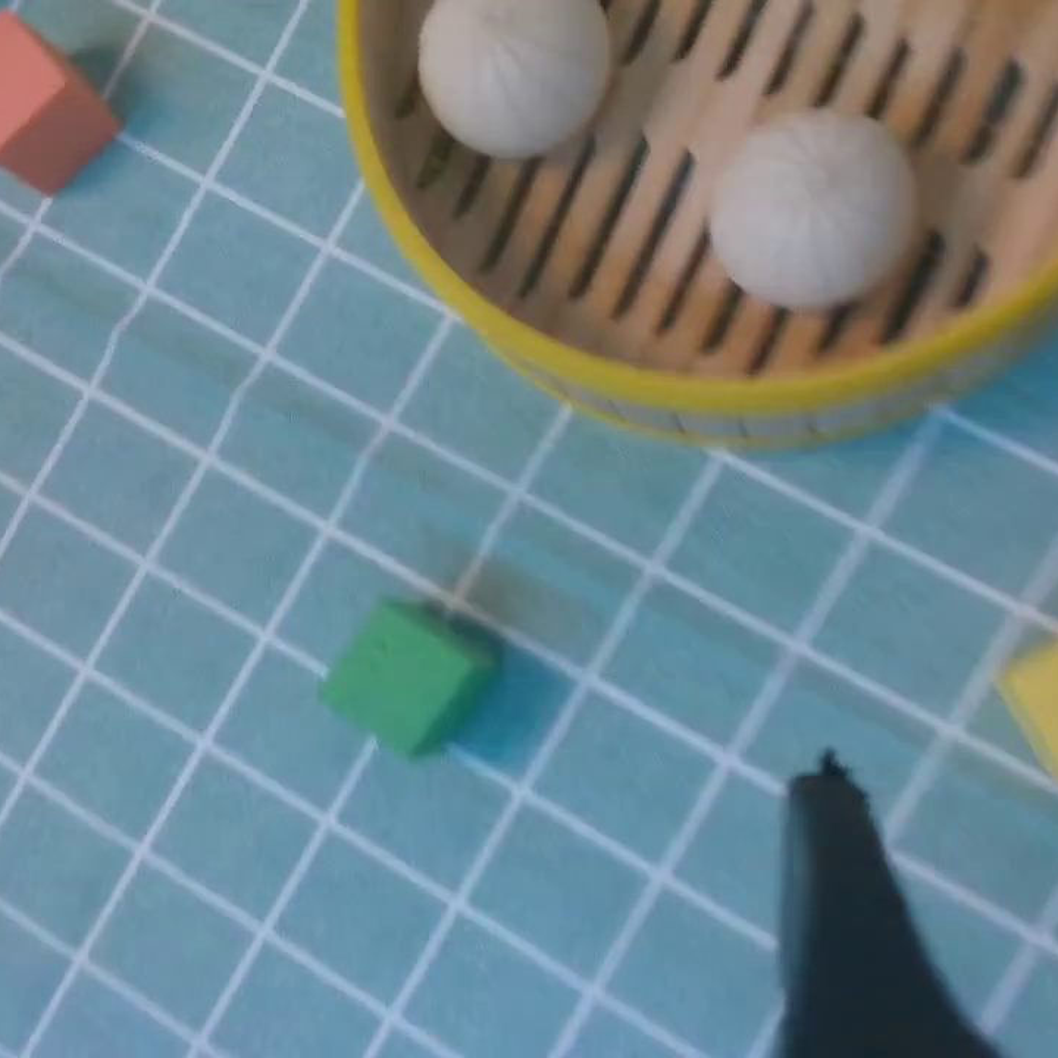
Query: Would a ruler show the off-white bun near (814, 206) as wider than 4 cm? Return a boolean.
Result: True
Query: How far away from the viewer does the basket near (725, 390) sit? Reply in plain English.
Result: Its depth is about 32.7 cm.
